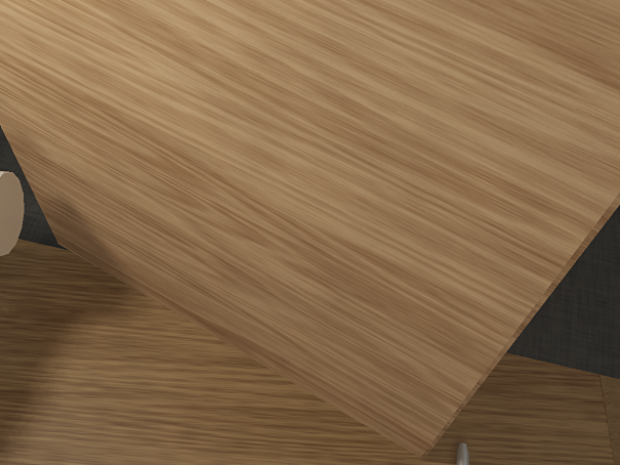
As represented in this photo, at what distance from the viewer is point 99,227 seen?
53.9 cm

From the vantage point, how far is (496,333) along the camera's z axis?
348 millimetres

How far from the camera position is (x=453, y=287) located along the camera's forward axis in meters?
0.34

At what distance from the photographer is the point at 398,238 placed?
0.33 meters

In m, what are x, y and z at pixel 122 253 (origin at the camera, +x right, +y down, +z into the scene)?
(-0.149, 0.017, 0.556)

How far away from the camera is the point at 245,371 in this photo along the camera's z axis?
574 mm

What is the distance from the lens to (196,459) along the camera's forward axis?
0.53m

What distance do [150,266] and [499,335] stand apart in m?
0.30

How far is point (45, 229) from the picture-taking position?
634 mm

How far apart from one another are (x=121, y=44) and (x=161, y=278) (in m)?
0.25

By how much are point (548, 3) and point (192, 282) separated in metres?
0.37

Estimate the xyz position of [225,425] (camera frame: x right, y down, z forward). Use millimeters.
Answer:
(-66, 152, 549)

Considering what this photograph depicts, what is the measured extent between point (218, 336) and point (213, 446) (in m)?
0.09

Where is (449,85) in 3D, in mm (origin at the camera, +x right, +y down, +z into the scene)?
(49, -51, 244)

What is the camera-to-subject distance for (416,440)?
52.0 cm

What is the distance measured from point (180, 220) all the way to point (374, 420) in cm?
22.0

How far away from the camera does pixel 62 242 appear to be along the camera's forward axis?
618 millimetres

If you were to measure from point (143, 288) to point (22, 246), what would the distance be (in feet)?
0.41
